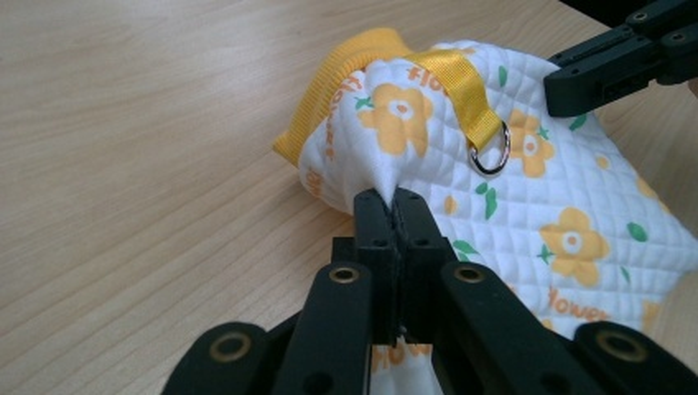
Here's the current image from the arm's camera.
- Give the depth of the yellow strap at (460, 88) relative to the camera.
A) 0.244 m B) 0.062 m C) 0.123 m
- C)
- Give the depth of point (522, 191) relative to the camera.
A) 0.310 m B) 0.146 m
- B)
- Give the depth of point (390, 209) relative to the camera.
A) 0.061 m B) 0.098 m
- B)
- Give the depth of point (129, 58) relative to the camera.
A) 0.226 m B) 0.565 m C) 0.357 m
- A)
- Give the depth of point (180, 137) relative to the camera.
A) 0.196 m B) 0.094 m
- A)
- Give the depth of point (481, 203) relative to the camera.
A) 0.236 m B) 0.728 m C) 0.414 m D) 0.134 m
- D)
